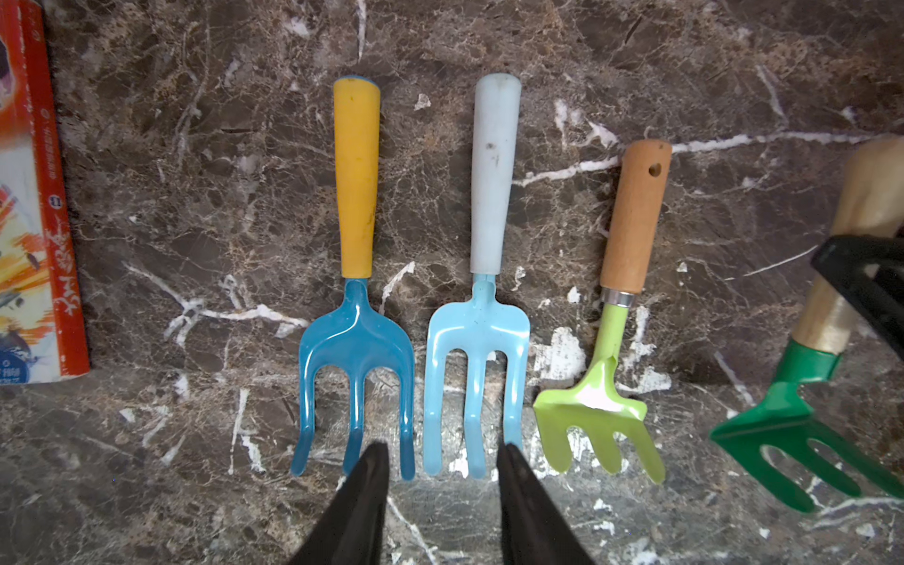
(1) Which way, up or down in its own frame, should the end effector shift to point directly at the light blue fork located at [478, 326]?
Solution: You'd move down.
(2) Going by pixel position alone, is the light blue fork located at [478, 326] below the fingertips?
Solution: No.
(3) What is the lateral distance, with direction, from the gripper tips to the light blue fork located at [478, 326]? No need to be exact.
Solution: 2 cm to the right.
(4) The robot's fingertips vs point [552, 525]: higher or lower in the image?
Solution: The robot's fingertips are higher in the image.
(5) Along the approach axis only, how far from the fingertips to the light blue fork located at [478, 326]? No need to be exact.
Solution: The light blue fork located at [478, 326]: 10 cm.
